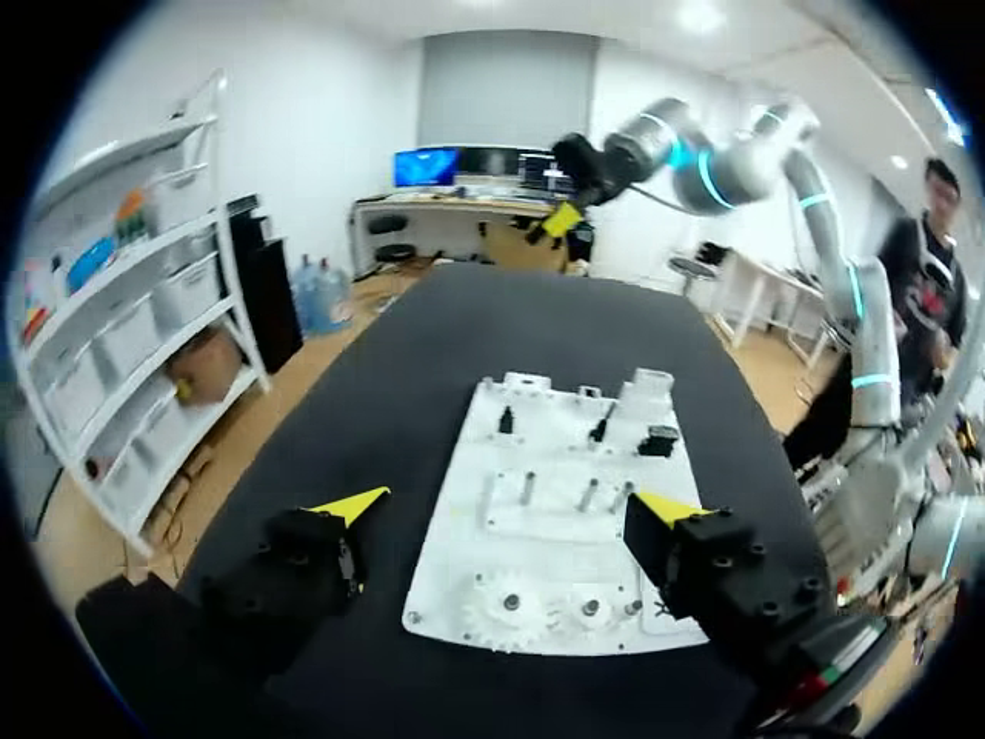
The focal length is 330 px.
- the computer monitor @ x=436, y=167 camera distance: 100.4 inches
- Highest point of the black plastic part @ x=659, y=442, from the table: 1.9 inches
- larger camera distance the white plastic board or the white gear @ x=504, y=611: the white plastic board
